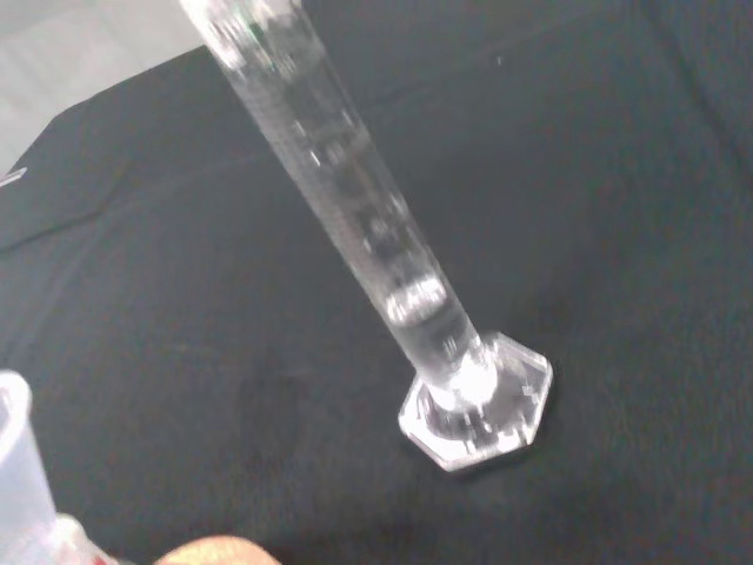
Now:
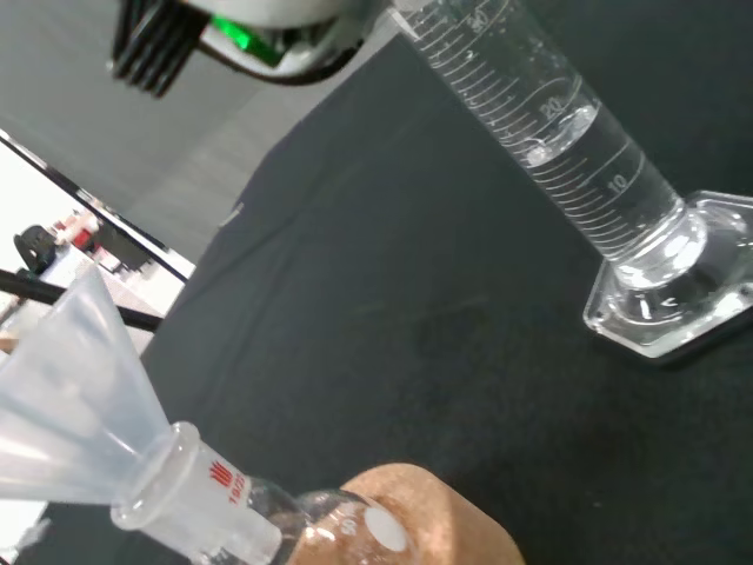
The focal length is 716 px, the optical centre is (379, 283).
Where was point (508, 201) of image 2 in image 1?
[336, 280]
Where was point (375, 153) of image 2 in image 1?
[198, 171]
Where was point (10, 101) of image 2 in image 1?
out of view
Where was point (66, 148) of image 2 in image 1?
out of view
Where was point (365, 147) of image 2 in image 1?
[186, 159]
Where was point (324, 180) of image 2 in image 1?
[134, 179]
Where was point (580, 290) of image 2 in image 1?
[394, 389]
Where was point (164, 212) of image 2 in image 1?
out of view
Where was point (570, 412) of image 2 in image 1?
[378, 501]
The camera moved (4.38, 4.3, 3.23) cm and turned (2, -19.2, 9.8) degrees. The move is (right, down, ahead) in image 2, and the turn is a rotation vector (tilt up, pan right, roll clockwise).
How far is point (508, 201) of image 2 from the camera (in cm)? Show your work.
In image 1: (336, 280)
Lens distortion: small
With the camera's turn undone = (336, 280) rotated by (-2, 19.2, -9.8) degrees = (582, 292)
Shift in y = 292 − 201 = 91 px
Pixels from centre = 292 − 283 = 9 px
Depth = (focal length × move down − pixels from centre × move ahead) ÷ shift = (716 × 4.3 − 9 × 3.23) ÷ 91 = (3078.8 − 29.07) ÷ 91 = 3049.73 ÷ 91 = 33.5 cm
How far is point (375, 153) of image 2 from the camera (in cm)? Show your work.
In image 1: (198, 171)
Lens distortion: small
With the camera's turn undone = (198, 171) rotated by (-2, 19.2, -9.8) degrees = (427, 211)
Shift in y = 211 − 153 = 58 px
Pixels from centre = 211 − 283 = -72 px
Depth = (focal length × move down − pixels from centre × move ahead) ÷ shift = (716 × 4.3 − (-72) × 3.23) ÷ 58 = (3078.8 − (-232.56)) ÷ 58 = 3311.36 ÷ 58 = 57.1 cm
